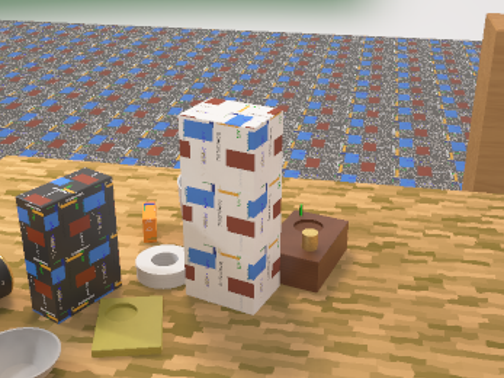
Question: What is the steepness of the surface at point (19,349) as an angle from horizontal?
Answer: 43 degrees

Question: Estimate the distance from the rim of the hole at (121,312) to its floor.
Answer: 0.5 centimeters

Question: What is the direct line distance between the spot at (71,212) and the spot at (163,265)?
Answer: 16.6 centimeters

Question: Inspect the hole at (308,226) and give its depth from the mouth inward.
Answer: 0.5 centimeters

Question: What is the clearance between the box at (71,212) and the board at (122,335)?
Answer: 0.9 centimeters

